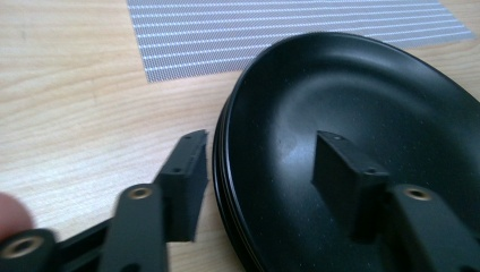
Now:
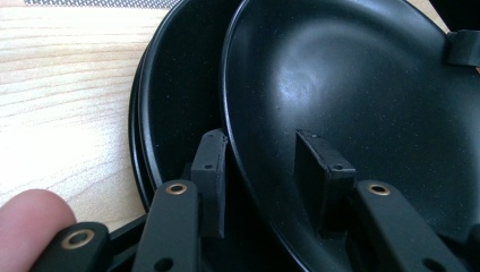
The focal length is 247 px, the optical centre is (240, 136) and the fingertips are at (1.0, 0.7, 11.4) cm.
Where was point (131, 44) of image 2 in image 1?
[211, 101]
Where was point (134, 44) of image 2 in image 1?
[213, 101]
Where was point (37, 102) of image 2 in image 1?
[154, 147]
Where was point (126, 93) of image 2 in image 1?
[208, 138]
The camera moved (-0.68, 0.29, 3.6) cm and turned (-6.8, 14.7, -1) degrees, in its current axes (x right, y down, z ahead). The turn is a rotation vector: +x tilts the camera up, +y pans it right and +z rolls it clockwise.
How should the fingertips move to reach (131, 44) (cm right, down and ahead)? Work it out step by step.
In image 1: (211, 101)
Lens distortion: small
Without the rotation = (211, 101) rotated by (6.8, -14.7, 1) degrees = (142, 66)
Shift in y = 66 − 44 = 22 px
Pixels from centre = 66 − 136 = -70 px
Depth = (focal length × move down − pixels from centre × move ahead) / shift = (247 × 0.29 − (-70) × 3.6) / 22 = (71.63 − (-252)) / 22 = 323.63 / 22 = 14.7 cm
Right of the camera = (x − centre x) × depth / focal length = (131 − 240) × 14.7 / 247 = -6.5 cm
Down from the camera = (y − centre y) × depth / focal length = (44 − 136) × 14.7 / 247 = -5.5 cm
From the fingertips = (right, down, depth) − fingertips = (-6.5, -5.5, 14.7) − (1.0, 0.7, 11.4) = (-7.5, -6.2, 3.3) cm
Between the fingers? no
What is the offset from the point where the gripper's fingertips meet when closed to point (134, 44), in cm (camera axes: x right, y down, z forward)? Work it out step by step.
In image 1: (213, 101)
Lens distortion: small
Without the rotation = (213, 101) rotated by (6.8, -14.7, 1) degrees = (145, 66)
Shift in y = 66 − 44 = 22 px
Pixels from centre = 66 − 136 = -70 px
Depth = (focal length × move down − pixels from centre × move ahead) / shift = (247 × 0.29 − (-70) × 3.6) / 22 = (71.63 − (-252)) / 22 = 323.63 / 22 = 14.7 cm
Right of the camera = (x − centre x) × depth / focal length = (134 − 240) × 14.7 / 247 = -6.3 cm
Down from the camera = (y − centre y) × depth / focal length = (44 − 136) × 14.7 / 247 = -5.5 cm
From the fingertips = (right, down, depth) − fingertips = (-6.3, -5.5, 14.7) − (1.0, 0.7, 11.4) = (-7.3, -6.2, 3.3) cm
Between the fingers? no
